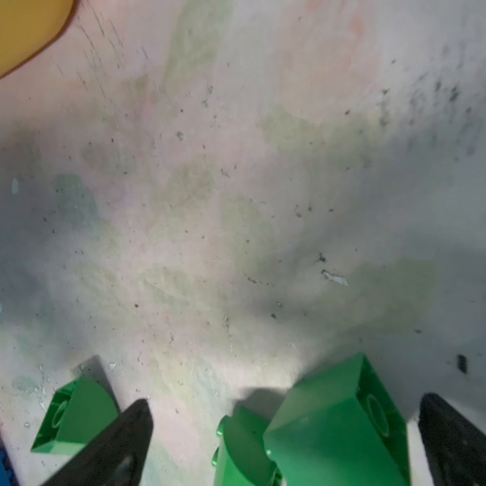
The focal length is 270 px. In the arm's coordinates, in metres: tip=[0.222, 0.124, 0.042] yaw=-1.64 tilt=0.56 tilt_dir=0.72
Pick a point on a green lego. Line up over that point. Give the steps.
Green lego: pixel (83, 409)
Going straight down, the gripper lands at: (307, 368)
Gap right in the picture ≈ -0.130 m
Gap up in the picture ≈ -0.038 m
Picture right, in the arm's axes = (cos(yaw), sin(yaw)) = (cos(-1.64), sin(-1.64)) = (-0.069, -0.998)
Picture up, in the arm's axes = (-sin(yaw), cos(yaw)) = (0.998, -0.069)
Move = gap right * picture right + gap up * picture up = -0.130 * (-0.069, -0.998) + (-0.038) * (0.998, -0.069) = (-0.029, 0.132) m
Goal = tip + move = (0.222, 0.124) + (-0.029, 0.132) = (0.193, 0.256) m
Length of the move = sqrt((-0.029)^2 + 0.132^2) = 0.135 m
Lined up to begin with (within 0.02 m)? 0.135 >= 0.02, so no
